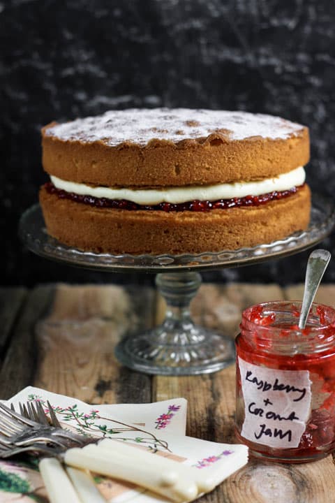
**I'd like the real length of the victoria sponge cake at (x=174, y=181), please. Use centimeters. Use a full sentence.**
The longest visible dimension of the victoria sponge cake at (x=174, y=181) is 20 centimeters.

**What's the spatial distance between the metal spoon at (x=313, y=281) and the victoria sponge cake at (x=174, y=181), in centimeters? Use a full sentence.**
The straight-line distance between the metal spoon at (x=313, y=281) and the victoria sponge cake at (x=174, y=181) is 14 centimeters.

**The top cake layer at (x=172, y=148) — how long is it, in centimeters? Use a full sentence.**
Based on the photo, the length of the top cake layer at (x=172, y=148) is estimated at 20 centimeters.

